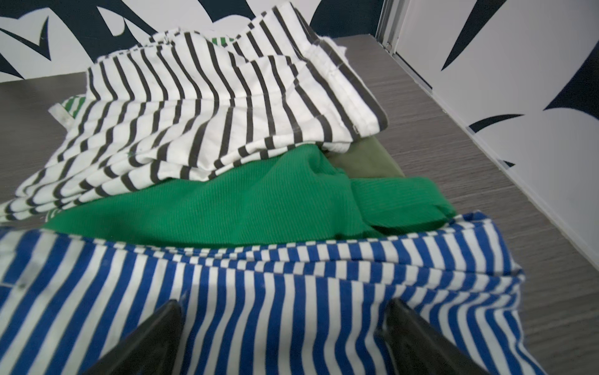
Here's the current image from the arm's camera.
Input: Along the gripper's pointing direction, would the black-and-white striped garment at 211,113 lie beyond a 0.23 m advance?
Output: no
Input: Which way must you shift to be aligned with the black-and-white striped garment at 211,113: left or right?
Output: left
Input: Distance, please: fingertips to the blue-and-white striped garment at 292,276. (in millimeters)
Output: 13 mm
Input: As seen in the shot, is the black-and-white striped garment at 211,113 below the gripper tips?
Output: no
